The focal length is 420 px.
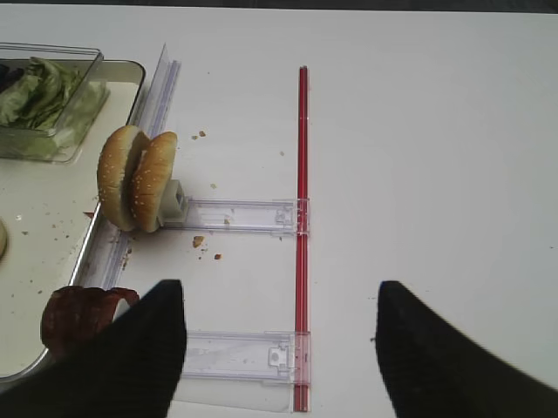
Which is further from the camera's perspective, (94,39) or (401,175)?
(94,39)

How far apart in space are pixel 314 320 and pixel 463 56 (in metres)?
0.414

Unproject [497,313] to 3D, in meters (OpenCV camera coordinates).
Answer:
(0.176, 0.096, 0.351)

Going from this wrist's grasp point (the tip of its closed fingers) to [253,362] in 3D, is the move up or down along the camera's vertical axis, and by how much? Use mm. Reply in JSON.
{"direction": "down", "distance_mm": 93}

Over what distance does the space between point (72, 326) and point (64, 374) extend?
22.9 centimetres

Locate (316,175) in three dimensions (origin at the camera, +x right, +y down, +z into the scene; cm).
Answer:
(3.5, -2.1, 43.2)

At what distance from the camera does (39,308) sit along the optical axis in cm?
34.4

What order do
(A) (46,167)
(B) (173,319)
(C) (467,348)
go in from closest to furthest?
(C) (467,348) < (B) (173,319) < (A) (46,167)

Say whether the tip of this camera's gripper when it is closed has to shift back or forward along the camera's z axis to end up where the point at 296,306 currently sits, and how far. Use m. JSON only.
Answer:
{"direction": "forward", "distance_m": 0.231}

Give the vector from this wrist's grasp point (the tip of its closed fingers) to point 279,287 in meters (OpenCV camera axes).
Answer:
(-0.002, 0.045, 0.241)

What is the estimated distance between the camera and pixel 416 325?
3.53 inches

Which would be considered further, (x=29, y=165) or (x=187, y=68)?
(x=187, y=68)

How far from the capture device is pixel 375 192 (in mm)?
421

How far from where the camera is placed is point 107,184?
0.328 m

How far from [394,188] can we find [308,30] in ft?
0.930

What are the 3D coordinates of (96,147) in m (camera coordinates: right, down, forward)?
(-0.196, -0.051, 0.454)

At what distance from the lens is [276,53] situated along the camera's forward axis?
0.557 metres

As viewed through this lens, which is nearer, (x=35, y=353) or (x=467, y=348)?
(x=467, y=348)

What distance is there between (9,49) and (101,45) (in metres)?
0.109

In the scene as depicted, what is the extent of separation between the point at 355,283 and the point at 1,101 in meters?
0.389

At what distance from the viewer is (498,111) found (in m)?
0.497

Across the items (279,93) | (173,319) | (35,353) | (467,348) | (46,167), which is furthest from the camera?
(279,93)

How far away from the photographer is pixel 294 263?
0.374 m

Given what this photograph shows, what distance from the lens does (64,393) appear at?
0.067 meters

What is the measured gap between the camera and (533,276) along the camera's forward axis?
1.217ft

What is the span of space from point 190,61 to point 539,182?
1.387 ft

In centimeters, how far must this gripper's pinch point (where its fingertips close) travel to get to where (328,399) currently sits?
22.3
